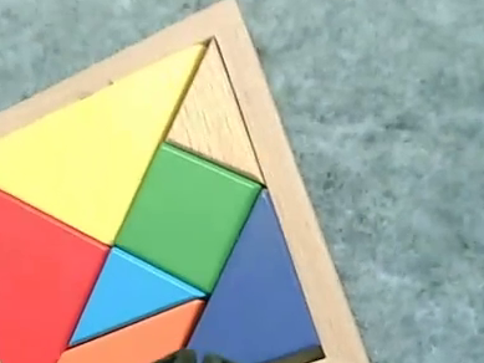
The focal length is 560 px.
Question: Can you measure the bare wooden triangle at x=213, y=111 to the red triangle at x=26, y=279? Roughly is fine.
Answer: That's roughly 8 cm.

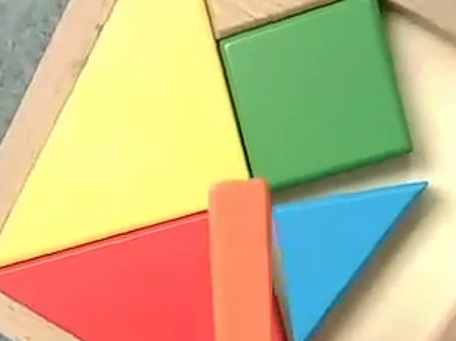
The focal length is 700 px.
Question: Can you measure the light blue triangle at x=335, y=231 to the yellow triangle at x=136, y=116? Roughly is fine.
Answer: That's roughly 5 cm.

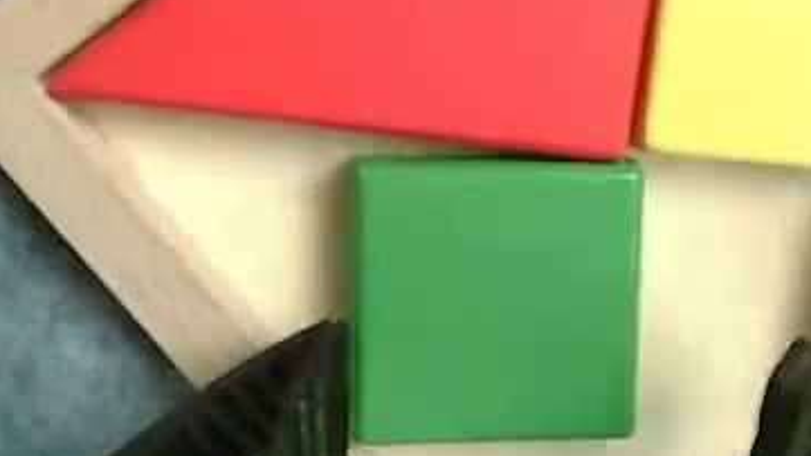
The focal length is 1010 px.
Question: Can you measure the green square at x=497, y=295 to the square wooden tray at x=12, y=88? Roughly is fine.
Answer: That's roughly 7 cm.

